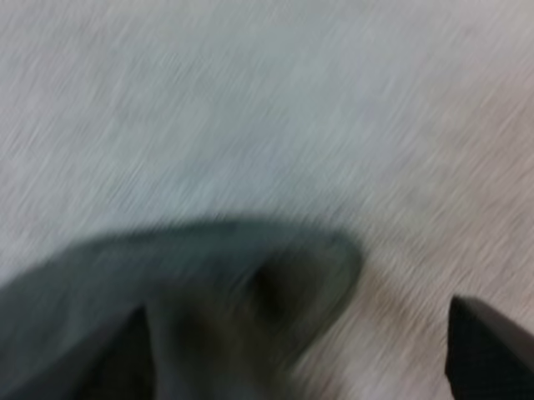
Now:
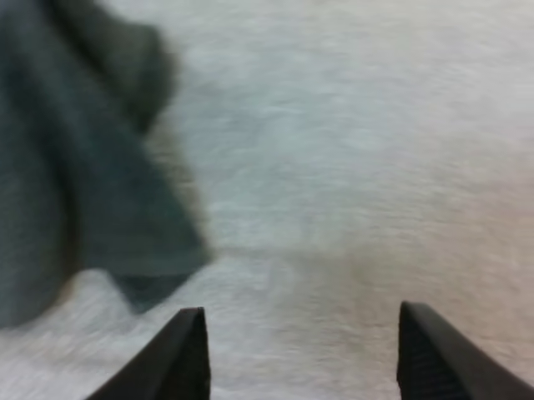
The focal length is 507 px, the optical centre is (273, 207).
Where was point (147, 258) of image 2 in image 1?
out of view
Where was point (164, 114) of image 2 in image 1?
[340, 326]
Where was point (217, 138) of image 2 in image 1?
[394, 383]
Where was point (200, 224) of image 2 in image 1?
out of view
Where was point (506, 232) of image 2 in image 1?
out of view
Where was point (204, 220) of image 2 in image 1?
out of view
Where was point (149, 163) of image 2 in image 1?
[302, 383]
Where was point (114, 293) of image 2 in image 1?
out of view
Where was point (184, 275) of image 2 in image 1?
out of view
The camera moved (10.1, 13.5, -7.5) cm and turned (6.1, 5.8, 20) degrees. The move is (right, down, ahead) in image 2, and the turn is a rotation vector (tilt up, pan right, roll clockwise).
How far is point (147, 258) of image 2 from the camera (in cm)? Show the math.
Match in image 1: out of view, so can't triangulate
Depth ≈ 31.0 cm
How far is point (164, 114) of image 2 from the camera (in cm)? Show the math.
Match in image 1: (340, 326)
Lens distortion: small
Without the rotation = (340, 326) rotated by (-6.1, -5.8, -20) degrees = (337, 360)
Shift in y = 360 - 114 = 246 px
Pixels from centre = 360 - 207 = 153 px
Depth = (focal length · move down - pixels from centre · move ahead) / shift = (507 · 13.5 - 153 · (-7.5)) / 246 = (6844.5 - (-1147.5)) / 246 = 7992 / 246 = 32.5 cm
